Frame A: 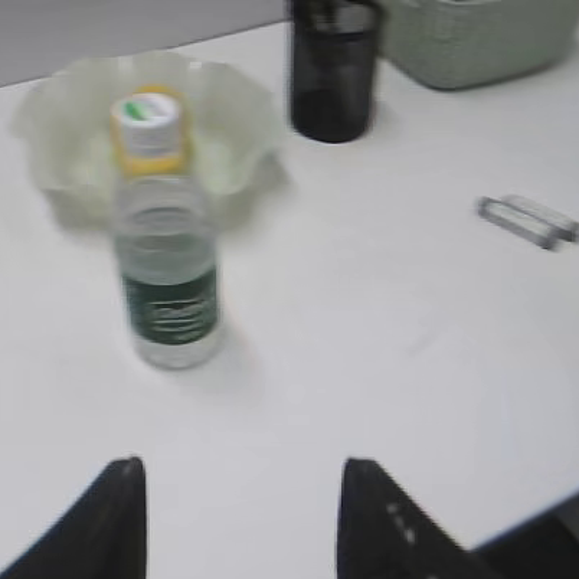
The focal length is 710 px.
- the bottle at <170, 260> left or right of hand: Left
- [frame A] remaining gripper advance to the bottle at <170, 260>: 266 mm
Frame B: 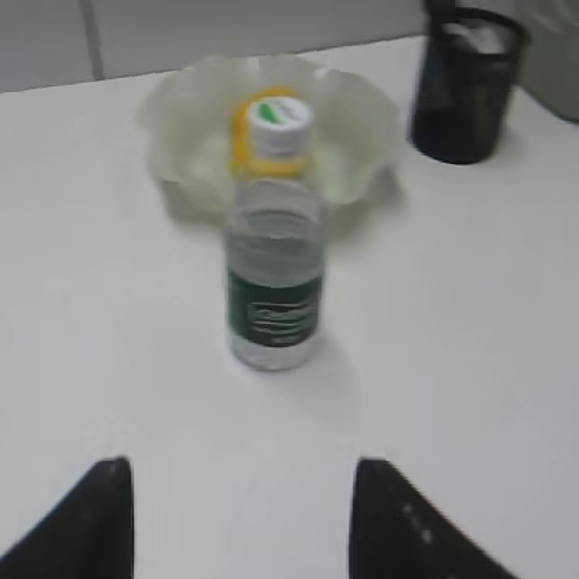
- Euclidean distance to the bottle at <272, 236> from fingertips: 264 mm
